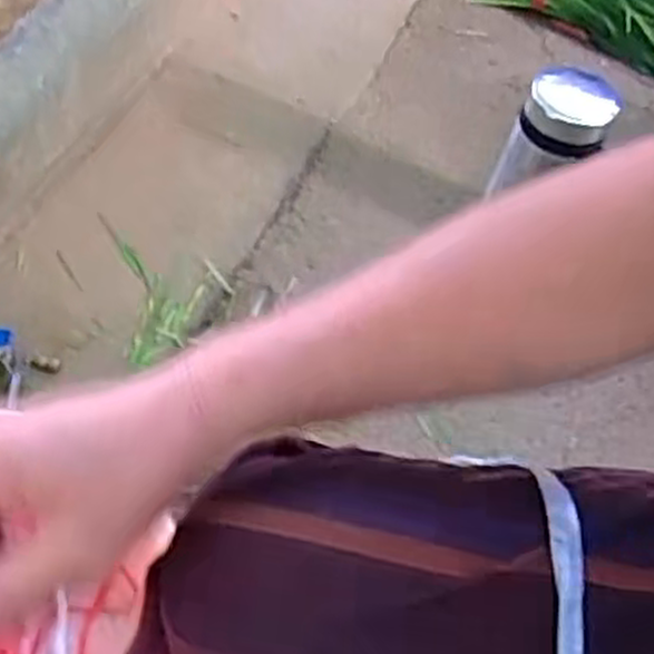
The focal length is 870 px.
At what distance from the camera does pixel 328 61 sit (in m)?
1.24

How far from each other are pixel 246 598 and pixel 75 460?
0.287ft

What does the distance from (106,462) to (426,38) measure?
1.04m

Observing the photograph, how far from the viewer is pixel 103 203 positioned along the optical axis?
3.296 ft

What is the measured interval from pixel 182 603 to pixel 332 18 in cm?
105.9

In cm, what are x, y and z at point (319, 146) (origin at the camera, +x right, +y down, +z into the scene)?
(-1.0, -22.3, 106.5)

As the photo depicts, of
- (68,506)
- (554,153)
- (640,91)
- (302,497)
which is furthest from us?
(640,91)

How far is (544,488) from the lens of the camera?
0.39 metres

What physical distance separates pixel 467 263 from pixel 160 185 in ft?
2.39

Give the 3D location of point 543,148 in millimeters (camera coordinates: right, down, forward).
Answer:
(212, -179, 882)

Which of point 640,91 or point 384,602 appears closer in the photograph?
point 384,602

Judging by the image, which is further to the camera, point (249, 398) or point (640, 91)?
point (640, 91)

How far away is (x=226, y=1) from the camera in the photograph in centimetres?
116.6

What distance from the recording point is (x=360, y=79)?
1.26 meters

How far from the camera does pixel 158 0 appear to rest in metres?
1.08

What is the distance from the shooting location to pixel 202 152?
1.04 metres

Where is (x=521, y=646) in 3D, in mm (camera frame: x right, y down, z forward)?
(71, 118, 357)

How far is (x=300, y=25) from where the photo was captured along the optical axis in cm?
122.8

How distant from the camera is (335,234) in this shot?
102.1 cm

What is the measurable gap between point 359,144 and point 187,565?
31.90 inches

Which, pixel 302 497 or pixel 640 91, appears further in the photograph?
pixel 640 91

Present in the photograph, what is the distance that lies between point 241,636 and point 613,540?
0.15 meters

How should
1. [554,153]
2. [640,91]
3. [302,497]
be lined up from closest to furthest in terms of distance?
[302,497] → [554,153] → [640,91]
